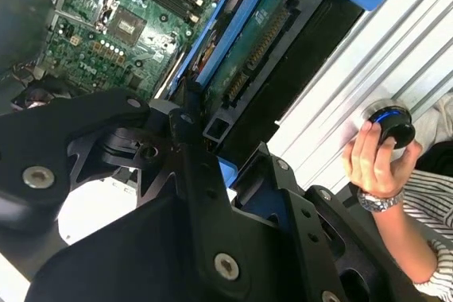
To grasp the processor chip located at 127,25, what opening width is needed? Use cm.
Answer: ~4.1 cm
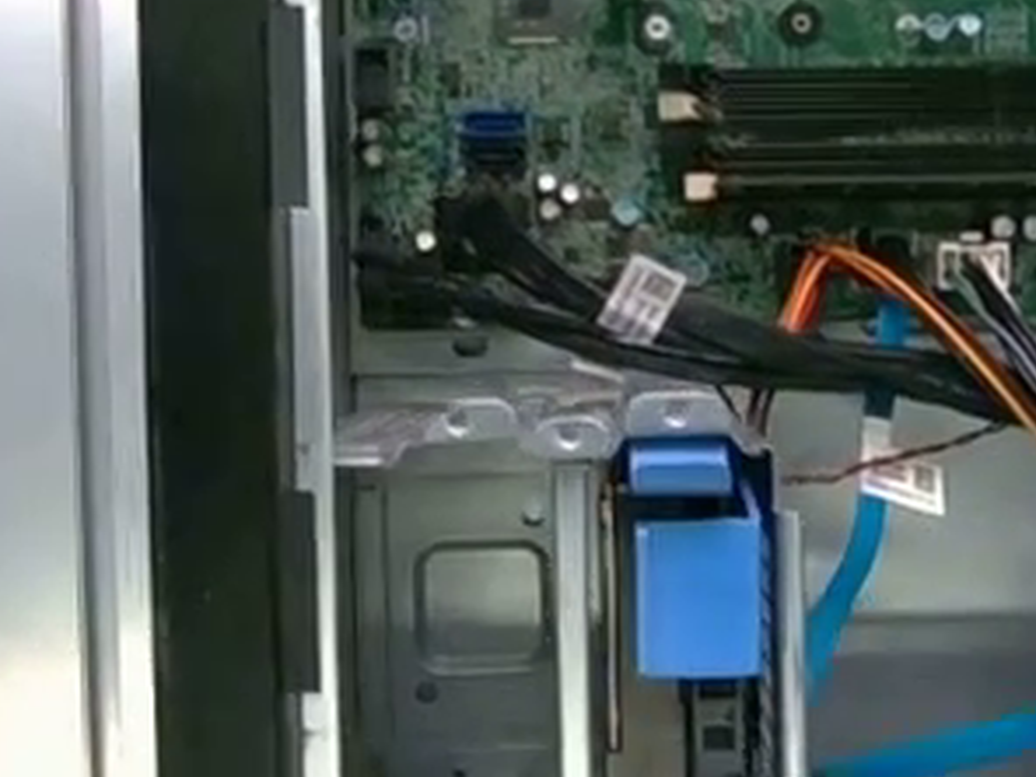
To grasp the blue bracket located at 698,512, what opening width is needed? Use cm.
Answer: ~2.2 cm
